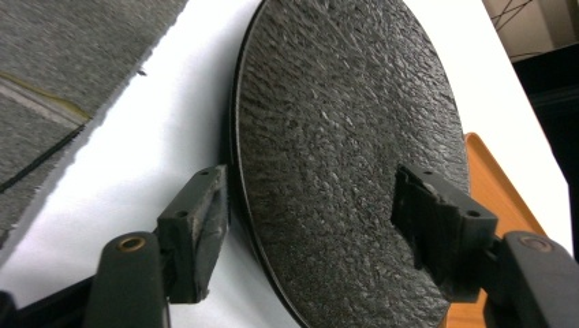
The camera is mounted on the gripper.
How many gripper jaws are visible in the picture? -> Two gripper jaws.
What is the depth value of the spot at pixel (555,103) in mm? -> 1063
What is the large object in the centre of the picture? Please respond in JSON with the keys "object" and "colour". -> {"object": "rounded, plate-like disc with a rough, textured surface", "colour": "black"}
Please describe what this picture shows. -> The picture shows a dark, textured, plate-like disc between the jaws of a black gripper above a white surface, with an orange object partly visible behind it and a grey floor to the left.
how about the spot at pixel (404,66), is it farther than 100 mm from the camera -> Yes.
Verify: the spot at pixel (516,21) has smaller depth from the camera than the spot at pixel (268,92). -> No.
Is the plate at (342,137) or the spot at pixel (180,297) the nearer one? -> spot at pixel (180,297)
